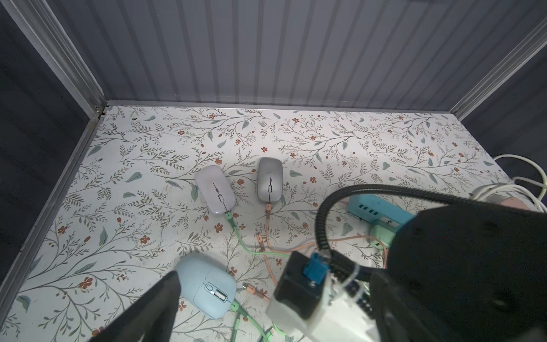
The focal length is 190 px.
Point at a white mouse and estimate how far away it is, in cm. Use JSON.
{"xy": [211, 182], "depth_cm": 39.4}
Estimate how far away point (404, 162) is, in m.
0.534
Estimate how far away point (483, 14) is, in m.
0.482
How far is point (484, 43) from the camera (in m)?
0.542
